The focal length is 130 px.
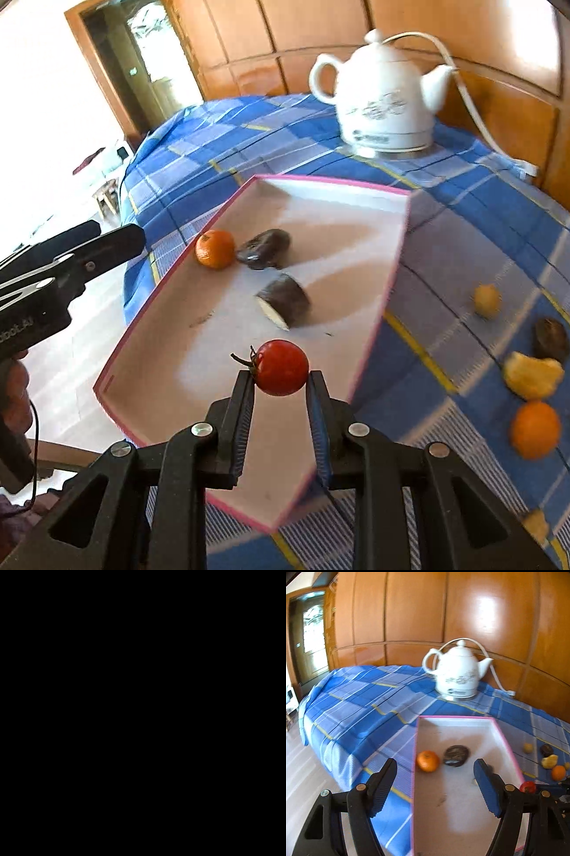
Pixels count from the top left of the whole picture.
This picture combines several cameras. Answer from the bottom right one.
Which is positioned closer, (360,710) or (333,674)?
(360,710)

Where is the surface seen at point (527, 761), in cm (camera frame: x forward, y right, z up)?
(23.8, 23.4, -10.9)

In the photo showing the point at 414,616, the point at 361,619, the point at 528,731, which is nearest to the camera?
the point at 528,731

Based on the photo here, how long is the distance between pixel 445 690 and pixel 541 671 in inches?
16.75

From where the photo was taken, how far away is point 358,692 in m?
0.501

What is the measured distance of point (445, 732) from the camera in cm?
31.1

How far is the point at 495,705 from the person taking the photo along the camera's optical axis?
0.424 meters

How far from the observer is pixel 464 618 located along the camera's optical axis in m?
0.455

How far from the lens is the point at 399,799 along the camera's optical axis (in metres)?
0.181

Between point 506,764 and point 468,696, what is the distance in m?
0.268

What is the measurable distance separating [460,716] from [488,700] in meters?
0.203

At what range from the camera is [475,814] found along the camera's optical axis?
156 millimetres

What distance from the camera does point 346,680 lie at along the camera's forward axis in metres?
0.623

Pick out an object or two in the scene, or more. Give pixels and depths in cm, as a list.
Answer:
- blue checked cloth (359, 707): 40.9 cm

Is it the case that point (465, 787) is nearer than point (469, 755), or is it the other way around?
point (465, 787)

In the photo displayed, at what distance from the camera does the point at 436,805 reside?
174 mm

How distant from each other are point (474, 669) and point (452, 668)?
0.069 m

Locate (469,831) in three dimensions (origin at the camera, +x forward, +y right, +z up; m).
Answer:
(0.134, 0.060, -0.172)
